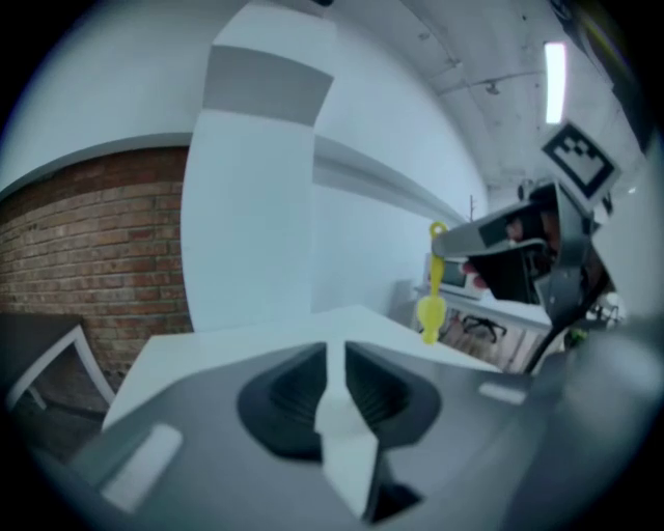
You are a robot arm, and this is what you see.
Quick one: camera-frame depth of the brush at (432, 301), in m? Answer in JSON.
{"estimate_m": 0.152}

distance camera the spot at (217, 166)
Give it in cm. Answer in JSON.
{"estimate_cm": 33.7}

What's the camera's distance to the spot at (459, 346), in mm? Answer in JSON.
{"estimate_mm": 1386}

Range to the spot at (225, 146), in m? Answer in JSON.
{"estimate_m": 0.334}

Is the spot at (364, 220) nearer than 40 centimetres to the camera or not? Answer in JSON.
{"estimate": false}

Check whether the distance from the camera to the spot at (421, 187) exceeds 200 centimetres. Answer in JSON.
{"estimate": false}

